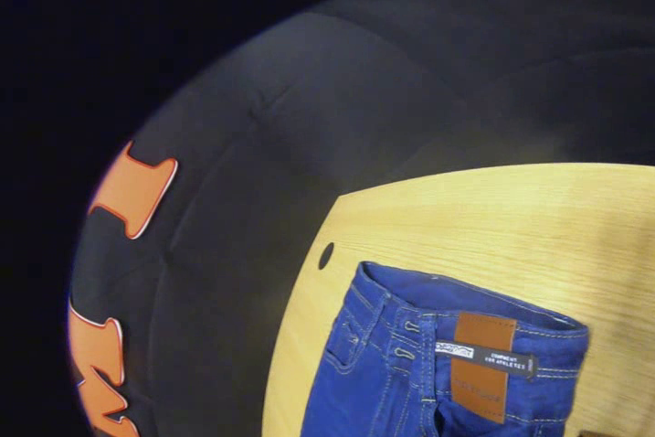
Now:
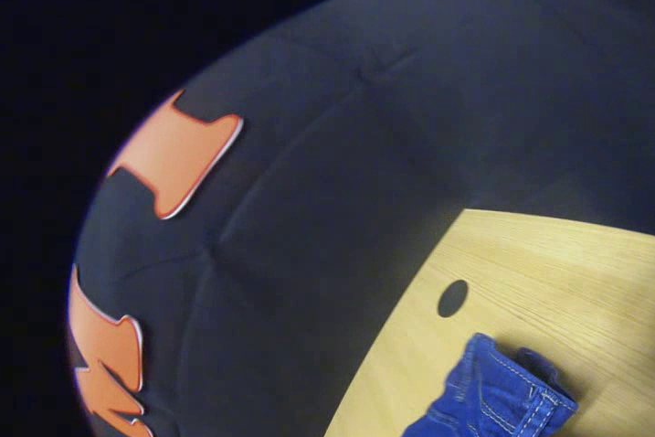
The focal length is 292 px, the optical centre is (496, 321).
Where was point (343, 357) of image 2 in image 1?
[267, 325]
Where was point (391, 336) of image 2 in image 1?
[298, 300]
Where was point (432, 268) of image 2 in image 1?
[320, 242]
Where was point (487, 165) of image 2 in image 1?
[350, 162]
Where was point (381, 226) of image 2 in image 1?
[279, 220]
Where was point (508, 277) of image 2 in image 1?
[356, 232]
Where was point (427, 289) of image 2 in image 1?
[317, 258]
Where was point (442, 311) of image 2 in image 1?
[324, 268]
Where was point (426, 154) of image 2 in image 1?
[304, 163]
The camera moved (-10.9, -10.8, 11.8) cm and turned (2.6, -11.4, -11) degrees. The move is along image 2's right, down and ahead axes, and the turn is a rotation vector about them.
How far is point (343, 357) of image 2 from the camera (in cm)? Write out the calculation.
Same point in image 1: (267, 325)
Lens distortion: too large to triangulate
Estimated depth ≈ 39.5 cm
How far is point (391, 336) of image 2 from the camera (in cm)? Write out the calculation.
Same point in image 1: (298, 300)
Lens distortion: too large to triangulate
Estimated depth ≈ 39.6 cm
